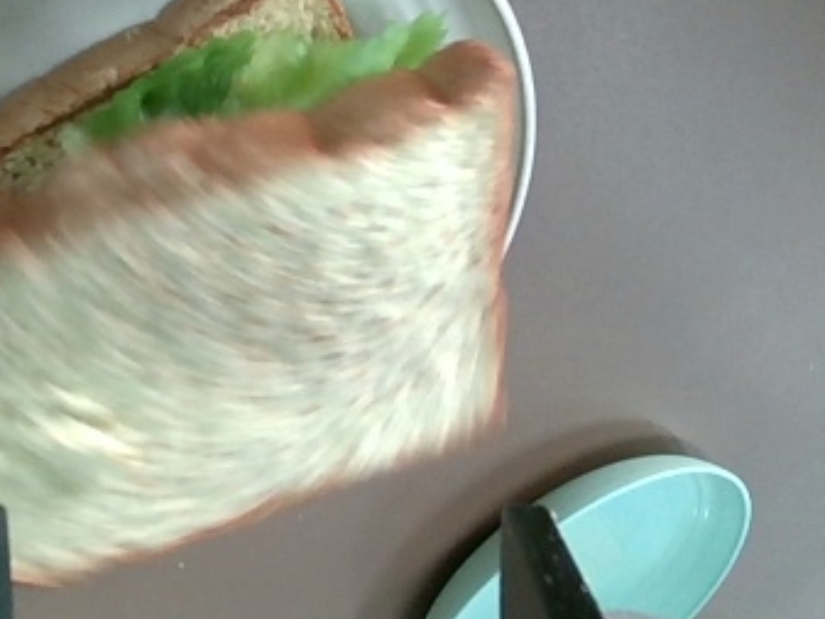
How far forward until the jaws are level with the green lettuce?
About 6.7 cm.
Which ways, and how much each, should the gripper shift so its fingertips land on the bottom slice?
0.9 cm left, 9.6 cm up, 6.5 cm forward.
How far above or below the gripper's pointing line is the green lettuce in the wrist camera image?
8.2 cm up.
